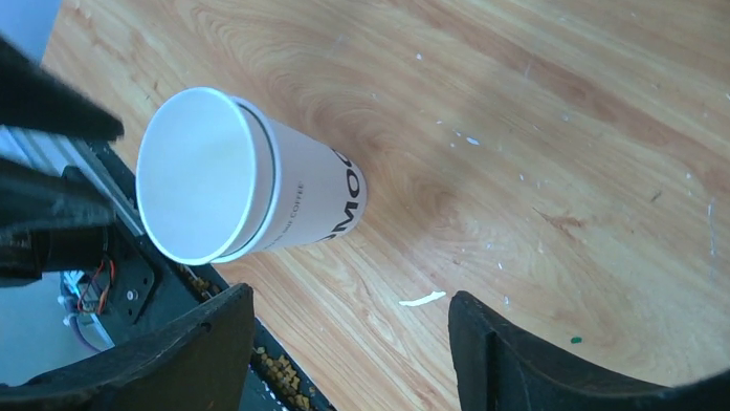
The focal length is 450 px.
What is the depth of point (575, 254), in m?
0.253
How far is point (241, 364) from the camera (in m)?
0.133
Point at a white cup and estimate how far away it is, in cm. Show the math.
Pixel: (247, 190)
Edges: (229, 96), (264, 250)
Size in the image = √((264 - 229)² + (250 - 96)²) = 158 px
True size ≈ 7.7 cm
Depth = focal length · true size / size in the image = 450 · 7.7 / 158 = 21.9 cm
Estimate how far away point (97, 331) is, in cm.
47.8
